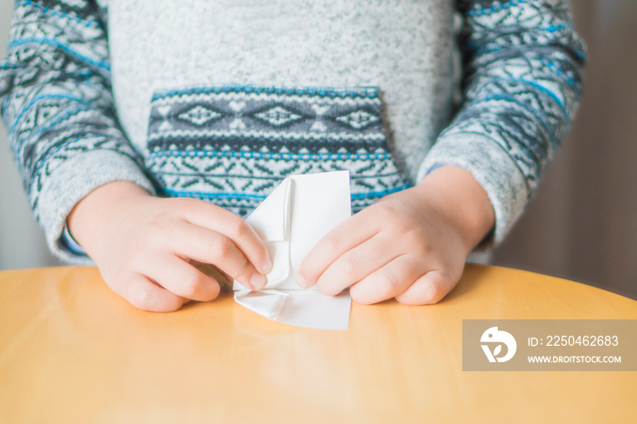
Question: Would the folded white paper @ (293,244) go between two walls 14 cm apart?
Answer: Yep.

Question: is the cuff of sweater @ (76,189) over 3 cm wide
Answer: Yep.

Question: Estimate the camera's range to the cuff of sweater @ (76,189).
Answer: ~42.7 cm.

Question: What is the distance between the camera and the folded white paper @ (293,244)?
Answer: ~37.2 cm.

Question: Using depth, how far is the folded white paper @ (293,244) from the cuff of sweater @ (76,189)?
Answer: ~15.3 cm.

